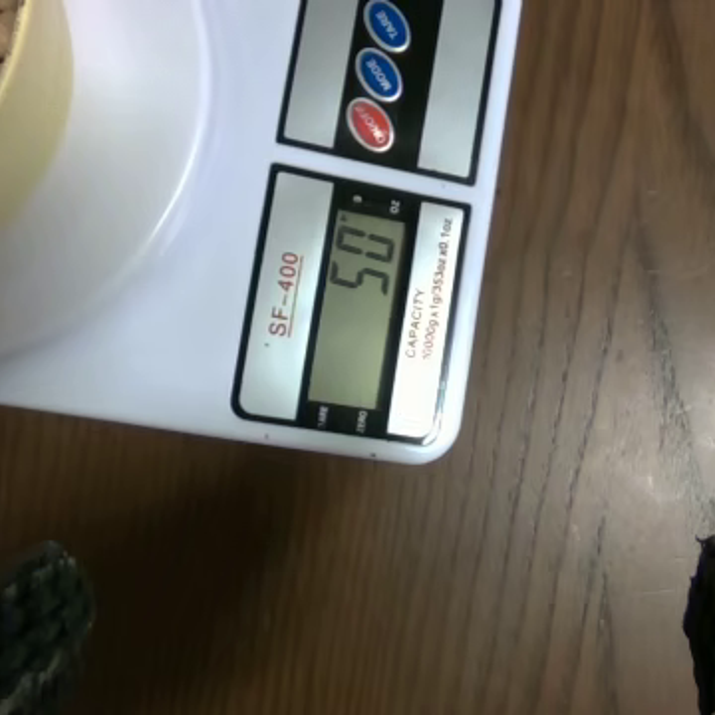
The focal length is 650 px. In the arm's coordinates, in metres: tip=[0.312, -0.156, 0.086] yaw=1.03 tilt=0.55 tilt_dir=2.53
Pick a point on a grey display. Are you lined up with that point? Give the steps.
Grey display: at (366, 298)
Going straight down, the gripper lands at: (375, 501)
Gap right in the picture ≈ -0.003 m
Gap up in the picture ≈ 0.056 m
Picture right, in the arm's axes = (cos(yaw), sin(yaw)) = (cos(1.03), sin(1.03)) = (0.515, 0.857)
Picture up, in the arm's axes = (-sin(yaw), cos(yaw)) = (-0.857, 0.515)
Move = gap right * picture right + gap up * picture up = -0.003 * (0.515, 0.857) + 0.056 * (-0.857, 0.515) = (-0.050, 0.026) m
Goal = tip + move = (0.312, -0.156) + (-0.050, 0.026) = (0.262, -0.130) m
Length of the move = sqrt((-0.050)^2 + 0.026^2) = 0.056 m
Lined up (within 0.02 m)? 0.056 >= 0.02, so no
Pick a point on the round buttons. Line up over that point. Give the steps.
Round buttons: at (374, 78)
Going straight down, the gripper lands at: (375, 501)
Gap right in the picture ≈ -0.002 m
Gap up in the picture ≈ 0.118 m
Picture right, in the arm's axes = (cos(yaw), sin(yaw)) = (cos(1.03), sin(1.03)) = (0.515, 0.857)
Picture up, in the arm's axes = (-sin(yaw), cos(yaw)) = (-0.857, 0.515)
Move = gap right * picture right + gap up * picture up = -0.002 * (0.515, 0.857) + 0.118 * (-0.857, 0.515) = (-0.102, 0.059) m
Goal = tip + move = (0.312, -0.156) + (-0.102, 0.059) = (0.210, -0.097) m
Length of the move = sqrt((-0.102)^2 + 0.059^2) = 0.118 m
Already lined up (within 0.02 m)? 0.118 >= 0.02, so no
